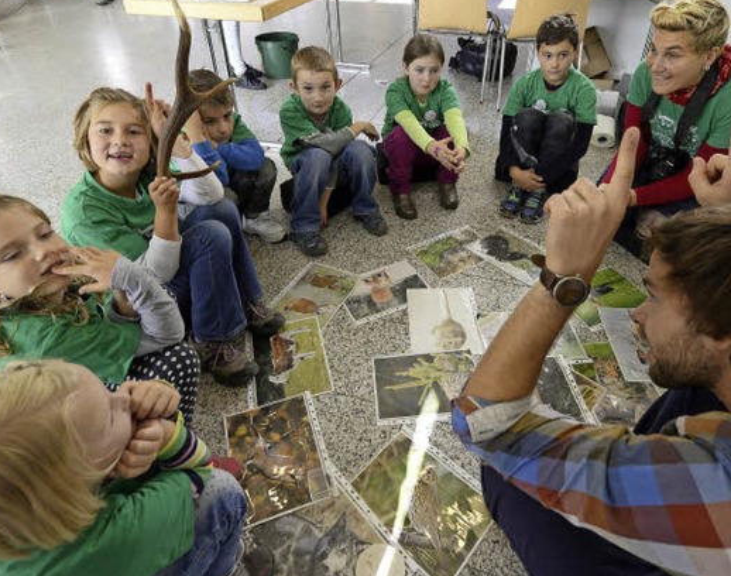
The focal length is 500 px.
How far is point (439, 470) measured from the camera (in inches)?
49.7

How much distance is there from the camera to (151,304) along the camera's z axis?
1.15 m

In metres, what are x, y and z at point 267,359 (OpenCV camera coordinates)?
(-0.30, 0.22, 1.60)

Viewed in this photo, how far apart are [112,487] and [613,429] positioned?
733mm

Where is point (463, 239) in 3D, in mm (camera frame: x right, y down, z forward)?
(413, -205, 2083)

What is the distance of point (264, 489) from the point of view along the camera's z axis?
1254mm

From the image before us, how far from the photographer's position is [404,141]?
224 cm

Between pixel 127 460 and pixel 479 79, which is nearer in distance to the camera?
pixel 127 460

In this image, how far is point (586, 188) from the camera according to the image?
73cm

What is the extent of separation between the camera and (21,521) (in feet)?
2.00

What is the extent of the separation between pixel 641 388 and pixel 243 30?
16.3ft

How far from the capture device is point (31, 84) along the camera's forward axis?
3776 millimetres

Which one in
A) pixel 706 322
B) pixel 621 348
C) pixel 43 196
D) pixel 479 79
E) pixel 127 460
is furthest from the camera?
pixel 479 79

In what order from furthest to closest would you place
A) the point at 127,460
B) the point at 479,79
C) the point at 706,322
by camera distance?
1. the point at 479,79
2. the point at 127,460
3. the point at 706,322

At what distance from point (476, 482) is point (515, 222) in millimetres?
1271

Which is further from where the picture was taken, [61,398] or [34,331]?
[34,331]

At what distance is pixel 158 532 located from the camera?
0.74 meters

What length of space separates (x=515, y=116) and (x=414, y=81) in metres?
0.49

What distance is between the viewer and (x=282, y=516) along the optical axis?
47.4 inches

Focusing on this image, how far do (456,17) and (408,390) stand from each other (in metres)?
2.64

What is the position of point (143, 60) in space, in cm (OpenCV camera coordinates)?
(-183, -189, 420)

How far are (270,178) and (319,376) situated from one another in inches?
35.9

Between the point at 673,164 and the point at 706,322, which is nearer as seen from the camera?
the point at 706,322
